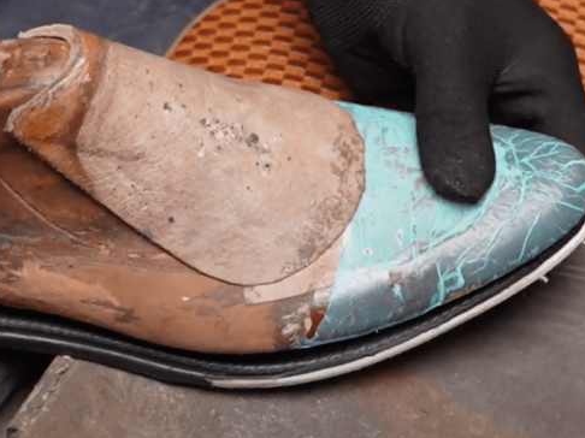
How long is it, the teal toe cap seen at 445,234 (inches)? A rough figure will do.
approx. 5in
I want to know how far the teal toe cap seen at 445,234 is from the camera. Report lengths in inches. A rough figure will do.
approx. 20in
